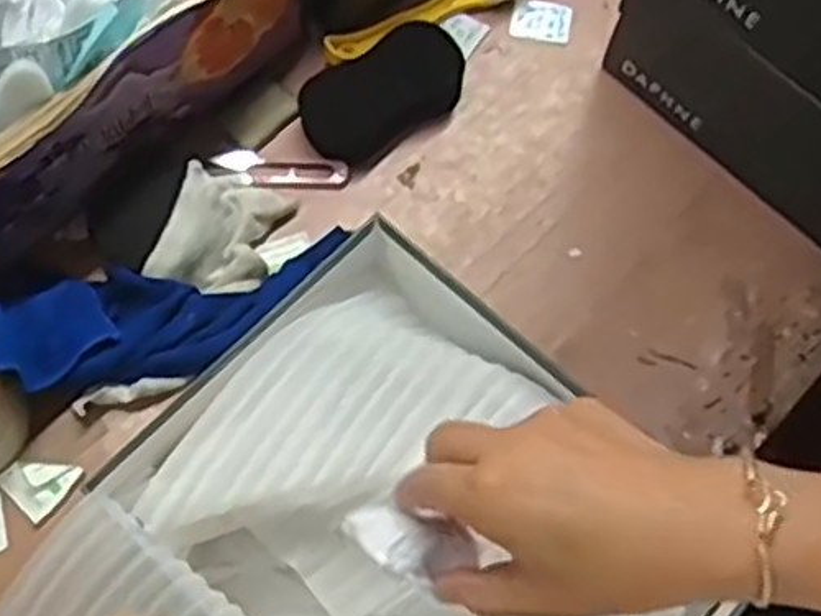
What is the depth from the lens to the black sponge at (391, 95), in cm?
76.3
